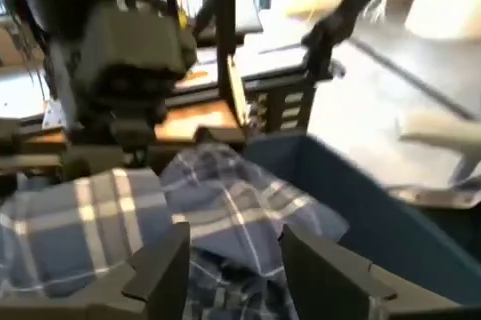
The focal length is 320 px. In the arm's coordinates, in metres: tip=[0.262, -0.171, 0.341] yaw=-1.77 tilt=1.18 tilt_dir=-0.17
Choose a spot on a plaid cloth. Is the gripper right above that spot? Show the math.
Plaid cloth: pixel (62, 231)
Spot straight below the gripper: below the image
Error right in the image ≈ -0.067 m
Error up in the image ≈ 0.016 m
Image right, in the arm's axes = (cos(yaw), sin(yaw)) = (cos(-1.77), sin(-1.77)) = (-0.198, -0.980)
Image up, in the arm's axes = (-sin(yaw), cos(yaw)) = (0.980, -0.198)
Move = error right × image right + error up × image up = -0.067 × (-0.198, -0.980) + 0.016 × (0.980, -0.198) = (0.029, 0.062) m
Target = tip + move = (0.262, -0.171) + (0.029, 0.062) = (0.291, -0.109) m
Distance to move = √(0.029² + 0.062²) = 0.068 m
Lined up (within 0.02 m)? 0.068 ≥ 0.02, so no
